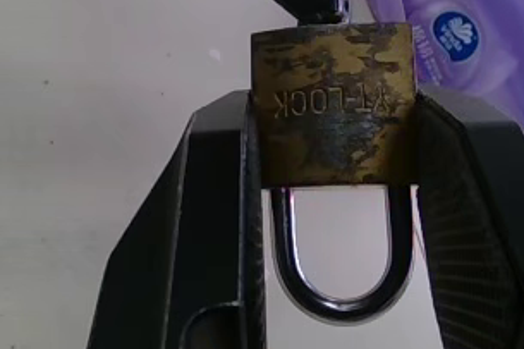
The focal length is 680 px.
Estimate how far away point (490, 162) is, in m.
0.07
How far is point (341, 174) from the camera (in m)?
0.09
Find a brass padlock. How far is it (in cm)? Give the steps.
Location: (335, 88)
Edges: (332, 26), (335, 184)
Span in pixels = √((335 - 332)² + (184 - 26)²) = 158 px
Real span ≈ 2.3 cm
Depth = focal length × real span / span in pixels = 680 × 2.3 / 158 = 9.9 cm
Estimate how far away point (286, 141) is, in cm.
9.5
